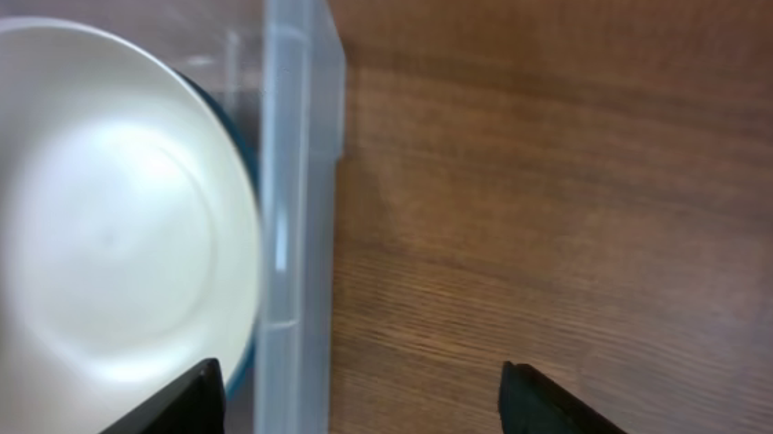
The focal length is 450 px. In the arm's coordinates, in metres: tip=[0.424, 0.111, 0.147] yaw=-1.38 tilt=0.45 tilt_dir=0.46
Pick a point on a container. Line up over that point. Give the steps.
Container: at (234, 25)
Where the gripper would land: (410, 280)
Error right in the image ≈ -0.108 m
Error up in the image ≈ 0.151 m
Image right, in the arm's axes = (cos(yaw), sin(yaw)) = (cos(-1.38), sin(-1.38)) = (0.190, -0.982)
Image up, in the arm's axes = (-sin(yaw), cos(yaw)) = (0.982, 0.190)
Move = error right × image right + error up × image up = -0.108 × (0.190, -0.982) + 0.151 × (0.982, 0.190) = (0.128, 0.135) m
Target = tip + move = (0.424, 0.111) + (0.128, 0.135) = (0.552, 0.246) m
Distance to move = √(0.128² + 0.135²) = 0.186 m
Lined up already (within 0.02 m)? 0.186 ≥ 0.02, so no
